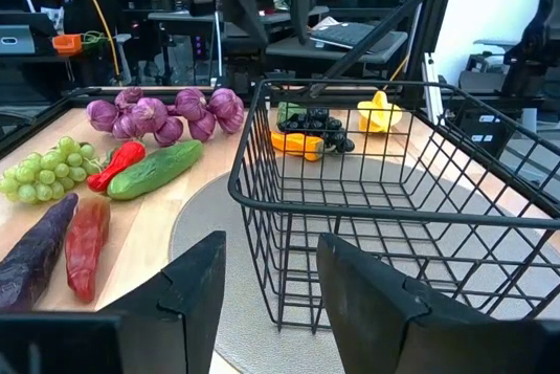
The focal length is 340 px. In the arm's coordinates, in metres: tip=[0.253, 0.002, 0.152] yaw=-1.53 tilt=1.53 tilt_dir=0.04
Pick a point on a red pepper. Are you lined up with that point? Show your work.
Red pepper: at (129, 154)
Going straight down, the gripper lands: below the image
Error right in the image ≈ -0.159 m
Error up in the image ≈ 0.336 m
Image right, in the arm's axes = (cos(yaw), sin(yaw)) = (cos(-1.53), sin(-1.53)) = (0.041, -0.999)
Image up, in the arm's axes = (-sin(yaw), cos(yaw)) = (0.999, 0.041)
Move = error right × image right + error up × image up = -0.159 × (0.041, -0.999) + 0.336 × (0.999, 0.041) = (0.329, 0.173) m
Goal = tip + move = (0.253, 0.002) + (0.329, 0.173) = (0.582, 0.175) m
Length of the move = √(0.329² + 0.173²) = 0.372 m
Lined up (within 0.02 m)? 0.372 ≥ 0.02, so no
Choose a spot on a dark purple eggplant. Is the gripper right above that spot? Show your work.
Dark purple eggplant: at (10, 290)
Going straight down, the gripper lands: below the image
Error right in the image ≈ -0.183 m
Error up in the image ≈ 0.109 m
Image right, in the arm's axes = (cos(yaw), sin(yaw)) = (cos(-1.53), sin(-1.53)) = (0.041, -0.999)
Image up, in the arm's axes = (-sin(yaw), cos(yaw)) = (0.999, 0.041)
Move = error right × image right + error up × image up = -0.183 × (0.041, -0.999) + 0.109 × (0.999, 0.041) = (0.101, 0.187) m
Goal = tip + move = (0.253, 0.002) + (0.101, 0.187) = (0.354, 0.189) m
Length of the move = √(0.101² + 0.187²) = 0.213 m
Lined up (within 0.02 m)? 0.213 ≥ 0.02, so no
